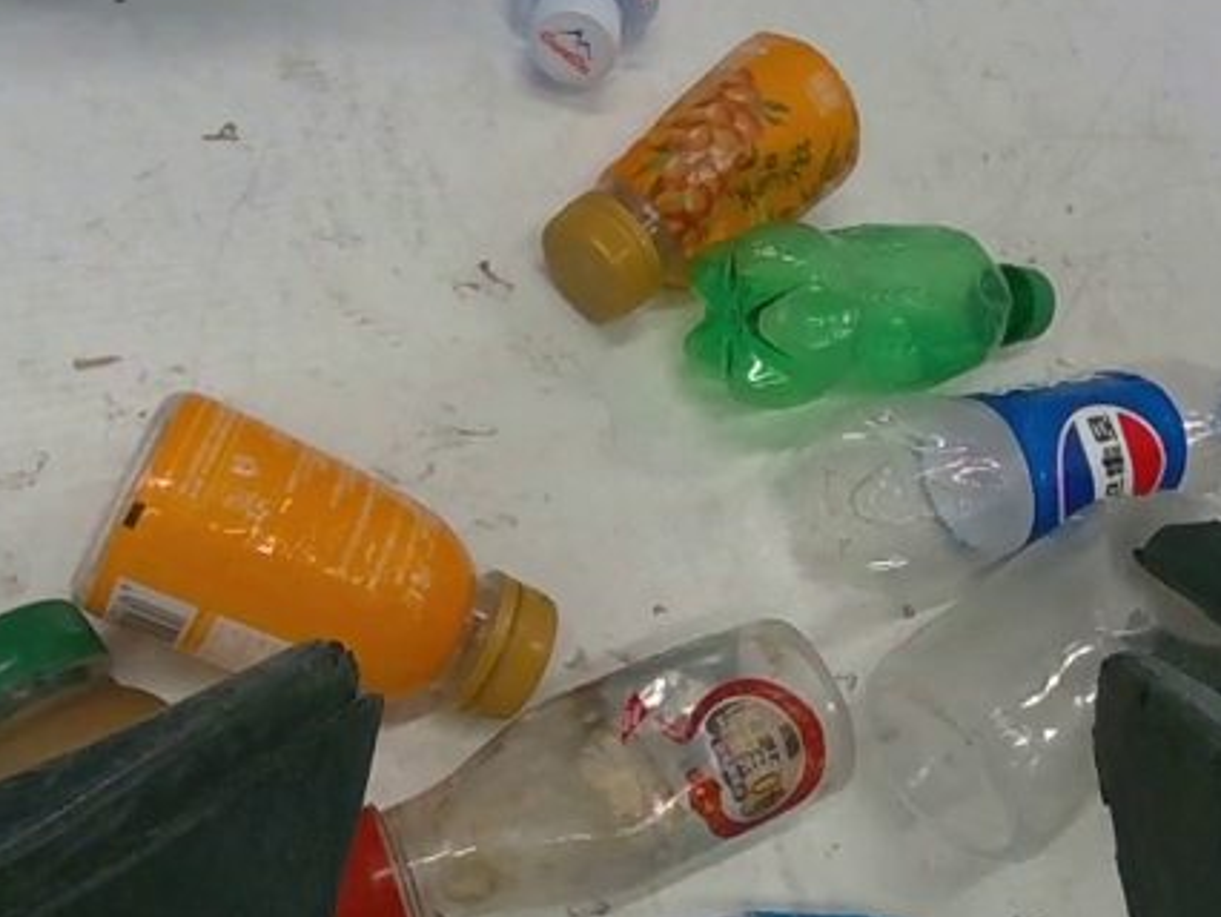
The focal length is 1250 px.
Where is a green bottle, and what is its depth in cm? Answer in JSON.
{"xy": [869, 308], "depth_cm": 40.9}
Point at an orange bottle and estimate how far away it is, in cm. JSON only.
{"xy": [743, 156], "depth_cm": 40.9}
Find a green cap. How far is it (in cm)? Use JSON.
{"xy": [35, 637], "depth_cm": 29.2}
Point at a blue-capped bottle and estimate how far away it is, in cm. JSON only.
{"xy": [947, 479], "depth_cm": 41.6}
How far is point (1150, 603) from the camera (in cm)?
37.4
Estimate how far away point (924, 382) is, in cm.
44.2
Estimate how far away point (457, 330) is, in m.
0.413
